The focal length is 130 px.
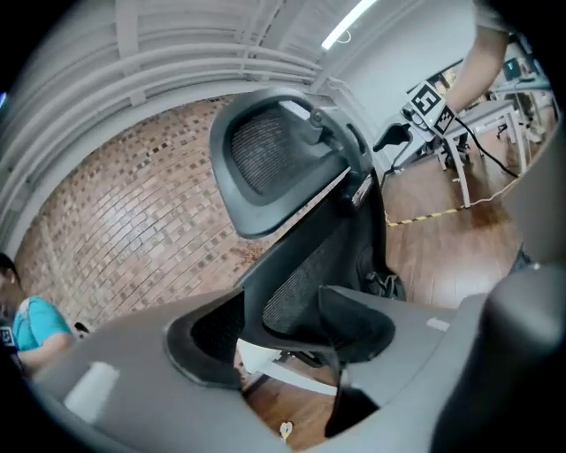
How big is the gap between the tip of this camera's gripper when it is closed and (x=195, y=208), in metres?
0.94

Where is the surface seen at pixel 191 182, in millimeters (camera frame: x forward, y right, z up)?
(818, -652, 298)

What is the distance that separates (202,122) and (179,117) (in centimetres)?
24.0

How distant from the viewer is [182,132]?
821mm

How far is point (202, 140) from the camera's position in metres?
0.90

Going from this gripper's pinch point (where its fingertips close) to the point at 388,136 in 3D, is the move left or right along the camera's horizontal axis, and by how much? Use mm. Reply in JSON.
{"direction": "right", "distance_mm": 258}

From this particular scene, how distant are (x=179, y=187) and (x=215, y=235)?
43.0 cm

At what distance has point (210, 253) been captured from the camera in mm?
811

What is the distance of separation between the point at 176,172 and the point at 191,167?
0.383 feet

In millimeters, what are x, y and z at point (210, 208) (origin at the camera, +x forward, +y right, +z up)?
(861, -504, 113)

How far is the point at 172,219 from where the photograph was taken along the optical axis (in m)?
0.73

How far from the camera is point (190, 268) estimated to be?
0.73m

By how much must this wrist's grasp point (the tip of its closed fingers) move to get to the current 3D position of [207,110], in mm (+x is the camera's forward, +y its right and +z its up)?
(842, -743, 1165)

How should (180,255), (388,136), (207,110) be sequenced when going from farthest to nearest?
(207,110)
(180,255)
(388,136)

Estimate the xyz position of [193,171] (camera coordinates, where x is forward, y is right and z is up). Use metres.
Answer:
(0.835, -0.661, 0.393)

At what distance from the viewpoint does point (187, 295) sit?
685 millimetres

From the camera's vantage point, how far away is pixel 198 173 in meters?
0.85

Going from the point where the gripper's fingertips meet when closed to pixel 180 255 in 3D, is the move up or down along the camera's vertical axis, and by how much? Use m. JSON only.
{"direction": "down", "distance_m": 0.142}

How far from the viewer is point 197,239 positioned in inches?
30.95

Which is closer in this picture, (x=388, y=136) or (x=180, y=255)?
(x=388, y=136)

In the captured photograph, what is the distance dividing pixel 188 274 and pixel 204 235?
275mm

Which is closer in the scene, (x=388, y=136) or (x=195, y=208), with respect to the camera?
(x=388, y=136)

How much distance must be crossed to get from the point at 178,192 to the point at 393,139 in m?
1.13

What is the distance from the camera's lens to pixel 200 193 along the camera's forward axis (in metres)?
0.84

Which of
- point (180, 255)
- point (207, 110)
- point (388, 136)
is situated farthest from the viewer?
point (207, 110)

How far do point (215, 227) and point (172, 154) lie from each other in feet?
2.22
